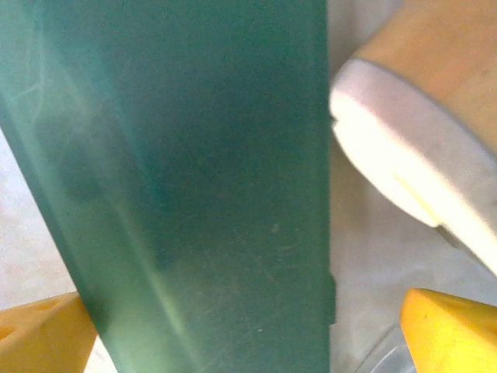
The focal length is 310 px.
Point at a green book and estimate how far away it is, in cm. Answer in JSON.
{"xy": [194, 155], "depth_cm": 8.7}
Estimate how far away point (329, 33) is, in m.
0.080
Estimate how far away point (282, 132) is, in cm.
8.9
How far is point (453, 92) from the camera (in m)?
0.048
